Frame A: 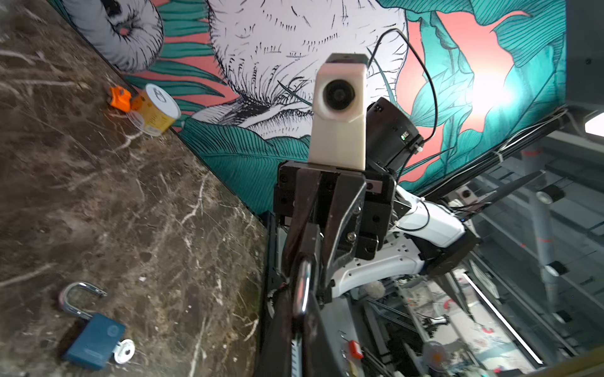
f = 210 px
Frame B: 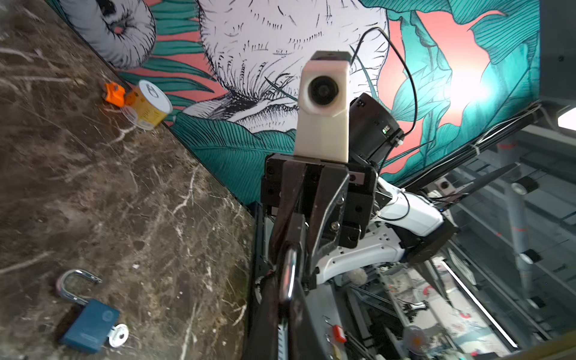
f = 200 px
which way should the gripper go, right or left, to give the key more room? right
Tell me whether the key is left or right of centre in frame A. left
